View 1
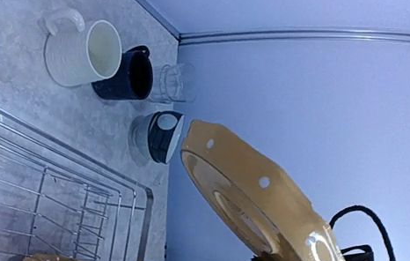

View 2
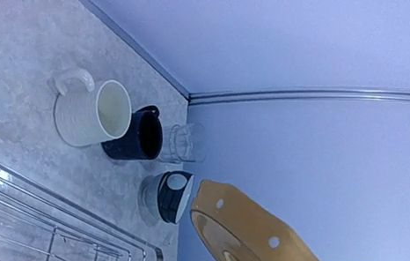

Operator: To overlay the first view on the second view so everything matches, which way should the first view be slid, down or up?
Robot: down
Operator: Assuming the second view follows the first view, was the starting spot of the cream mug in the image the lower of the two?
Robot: no
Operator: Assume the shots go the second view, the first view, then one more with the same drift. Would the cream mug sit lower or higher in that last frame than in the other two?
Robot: higher
